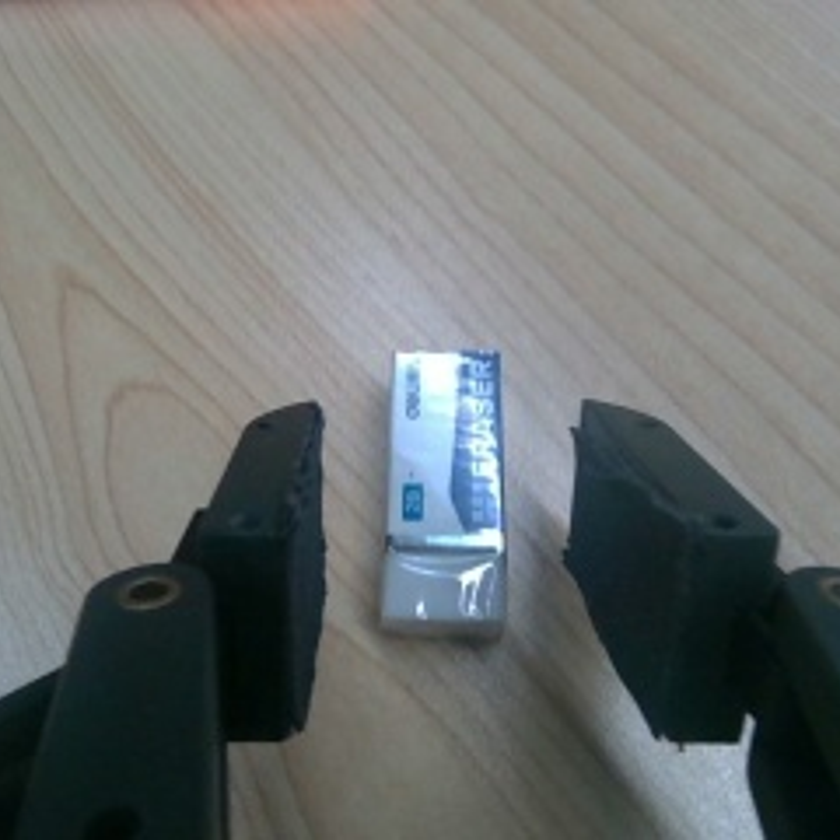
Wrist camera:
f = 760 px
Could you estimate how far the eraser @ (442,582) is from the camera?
106mm
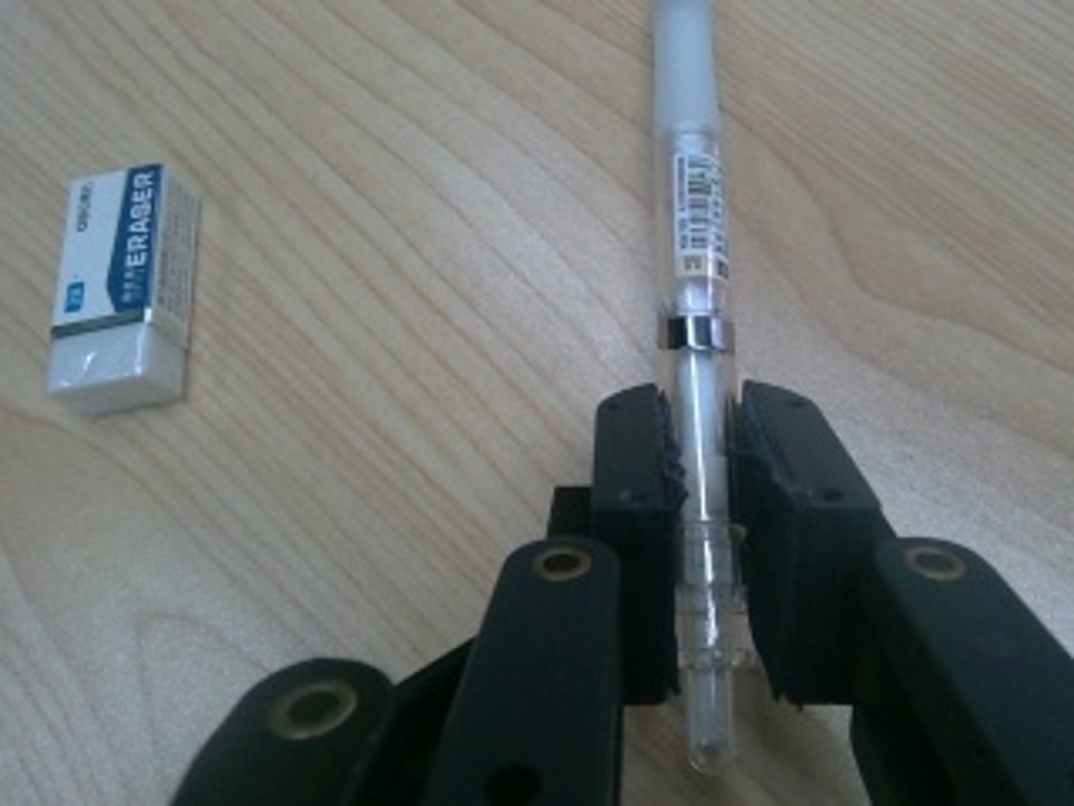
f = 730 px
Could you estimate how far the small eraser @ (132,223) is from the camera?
127mm
